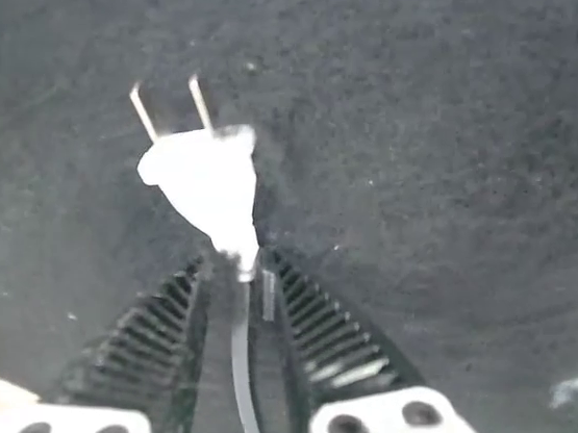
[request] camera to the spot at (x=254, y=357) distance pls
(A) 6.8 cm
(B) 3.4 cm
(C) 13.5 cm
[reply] C
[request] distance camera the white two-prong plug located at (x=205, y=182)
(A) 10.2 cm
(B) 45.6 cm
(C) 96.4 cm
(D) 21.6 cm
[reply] A
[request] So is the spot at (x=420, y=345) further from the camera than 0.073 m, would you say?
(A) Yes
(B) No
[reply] A
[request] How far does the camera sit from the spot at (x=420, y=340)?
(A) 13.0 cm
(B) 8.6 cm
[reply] A
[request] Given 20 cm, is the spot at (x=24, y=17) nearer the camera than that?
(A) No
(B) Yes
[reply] B
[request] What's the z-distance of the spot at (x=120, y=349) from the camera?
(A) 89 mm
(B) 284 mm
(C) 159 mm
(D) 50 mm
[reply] A
